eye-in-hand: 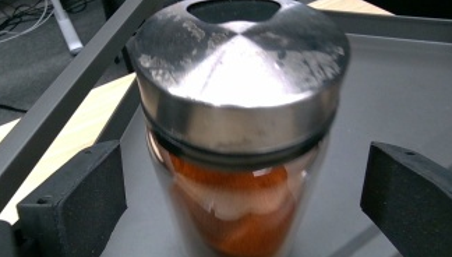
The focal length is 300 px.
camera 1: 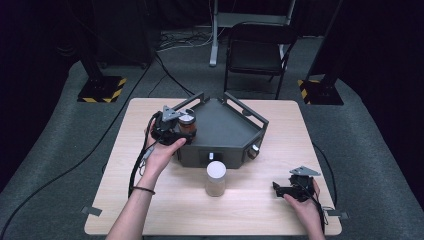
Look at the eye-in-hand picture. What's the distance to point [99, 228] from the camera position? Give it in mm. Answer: 83 mm
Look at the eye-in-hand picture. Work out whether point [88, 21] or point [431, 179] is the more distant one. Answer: point [88, 21]
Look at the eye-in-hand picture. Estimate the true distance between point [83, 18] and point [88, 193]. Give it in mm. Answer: 2656 mm
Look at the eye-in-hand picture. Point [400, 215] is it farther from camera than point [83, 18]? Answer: no
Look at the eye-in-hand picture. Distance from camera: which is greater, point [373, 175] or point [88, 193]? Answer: point [373, 175]
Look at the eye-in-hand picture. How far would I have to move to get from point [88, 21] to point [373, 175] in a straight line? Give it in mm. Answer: 2605 mm
